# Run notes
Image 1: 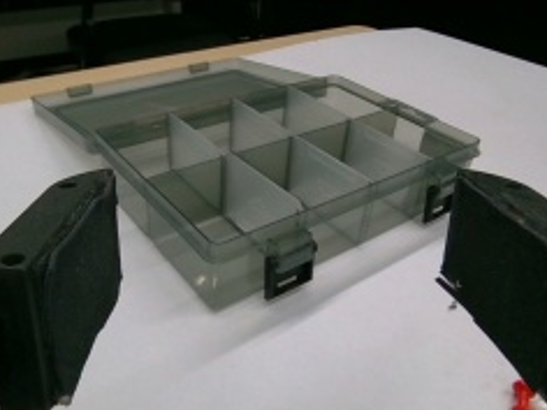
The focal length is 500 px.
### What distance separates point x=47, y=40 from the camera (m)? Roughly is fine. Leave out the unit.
1.46

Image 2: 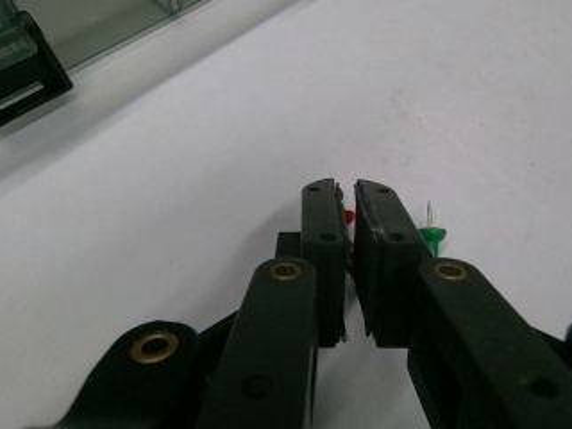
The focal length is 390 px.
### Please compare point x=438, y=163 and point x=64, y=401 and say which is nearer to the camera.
point x=64, y=401

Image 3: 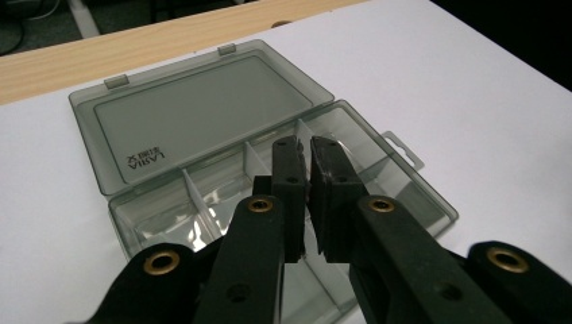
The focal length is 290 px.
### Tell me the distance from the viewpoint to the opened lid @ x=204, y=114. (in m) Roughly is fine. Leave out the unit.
0.27

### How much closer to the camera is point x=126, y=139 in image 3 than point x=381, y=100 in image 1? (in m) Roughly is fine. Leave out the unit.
0.12

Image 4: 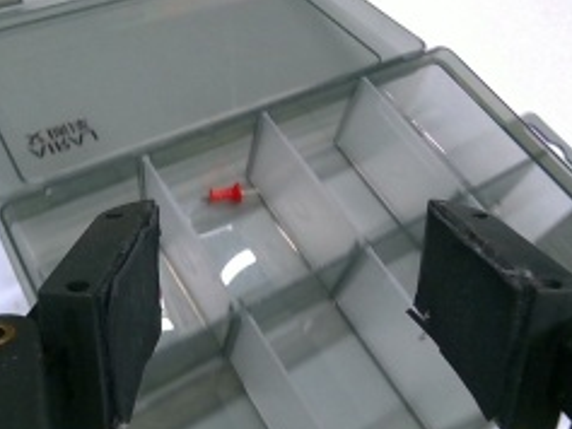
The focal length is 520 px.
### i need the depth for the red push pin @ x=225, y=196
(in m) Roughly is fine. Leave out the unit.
0.21

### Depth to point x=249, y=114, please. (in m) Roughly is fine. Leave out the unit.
0.19

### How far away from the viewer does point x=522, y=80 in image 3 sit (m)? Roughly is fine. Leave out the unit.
0.39

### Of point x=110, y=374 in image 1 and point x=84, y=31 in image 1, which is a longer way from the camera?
point x=84, y=31 in image 1

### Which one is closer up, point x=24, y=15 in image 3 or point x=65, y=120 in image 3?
point x=65, y=120 in image 3

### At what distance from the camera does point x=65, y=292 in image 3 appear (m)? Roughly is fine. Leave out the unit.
0.18

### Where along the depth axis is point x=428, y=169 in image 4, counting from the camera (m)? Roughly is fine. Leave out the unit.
0.20

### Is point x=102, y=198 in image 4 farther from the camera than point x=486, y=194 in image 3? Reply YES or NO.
NO.

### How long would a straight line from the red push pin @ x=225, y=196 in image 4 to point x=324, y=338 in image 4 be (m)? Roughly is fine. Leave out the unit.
0.07

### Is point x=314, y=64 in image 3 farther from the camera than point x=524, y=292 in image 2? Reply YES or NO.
YES.

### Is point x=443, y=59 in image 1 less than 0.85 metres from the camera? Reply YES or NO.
YES.

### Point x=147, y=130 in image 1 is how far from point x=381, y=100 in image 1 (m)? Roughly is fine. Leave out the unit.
0.17

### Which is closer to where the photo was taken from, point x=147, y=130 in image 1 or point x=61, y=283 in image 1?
point x=61, y=283 in image 1

